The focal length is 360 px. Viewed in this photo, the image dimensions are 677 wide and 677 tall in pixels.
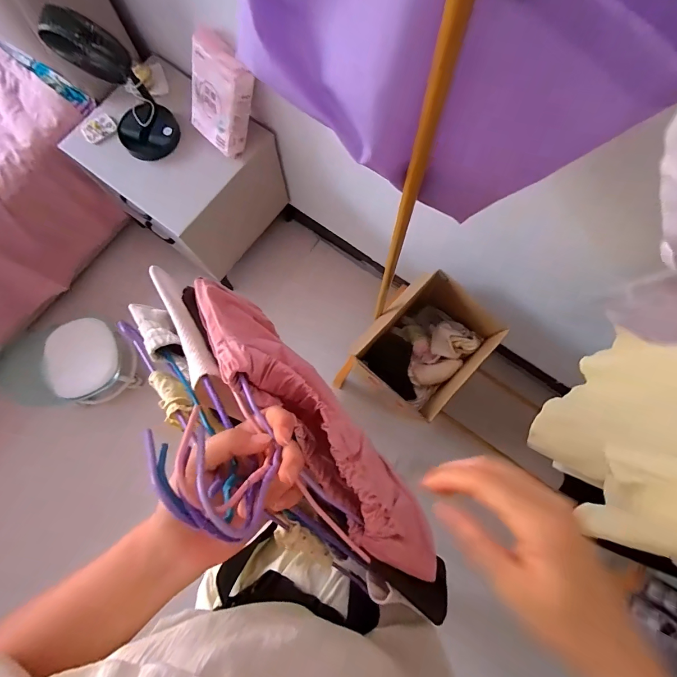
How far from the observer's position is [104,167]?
40.04 inches

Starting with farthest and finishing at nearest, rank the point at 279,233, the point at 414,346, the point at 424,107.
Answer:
the point at 279,233, the point at 414,346, the point at 424,107

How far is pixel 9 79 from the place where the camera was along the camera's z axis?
1045 mm

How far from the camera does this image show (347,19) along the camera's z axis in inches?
13.51

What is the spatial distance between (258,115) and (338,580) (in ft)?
3.943

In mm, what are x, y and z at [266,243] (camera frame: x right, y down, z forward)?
(-289, -379, 1451)

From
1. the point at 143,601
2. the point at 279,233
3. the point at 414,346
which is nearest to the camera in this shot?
the point at 143,601

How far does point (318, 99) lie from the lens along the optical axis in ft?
1.450

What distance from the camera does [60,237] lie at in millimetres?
1230

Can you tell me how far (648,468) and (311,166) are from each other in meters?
1.272

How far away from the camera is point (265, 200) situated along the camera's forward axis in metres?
1.205

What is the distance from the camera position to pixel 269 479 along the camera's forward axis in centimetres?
22.3

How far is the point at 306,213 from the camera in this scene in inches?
54.79

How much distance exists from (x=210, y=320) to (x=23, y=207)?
46.40 inches

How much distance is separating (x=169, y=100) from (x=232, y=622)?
4.152 feet

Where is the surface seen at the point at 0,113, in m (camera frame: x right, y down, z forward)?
(-0.987, -0.658, 1.058)

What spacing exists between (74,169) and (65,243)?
0.265 m

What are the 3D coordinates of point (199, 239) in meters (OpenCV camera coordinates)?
(-0.406, -0.290, 1.060)

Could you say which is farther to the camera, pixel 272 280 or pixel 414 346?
pixel 272 280

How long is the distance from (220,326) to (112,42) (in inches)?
34.39

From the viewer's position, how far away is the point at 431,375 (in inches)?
40.99

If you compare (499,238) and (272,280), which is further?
(272,280)

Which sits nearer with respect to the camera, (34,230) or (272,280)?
(34,230)
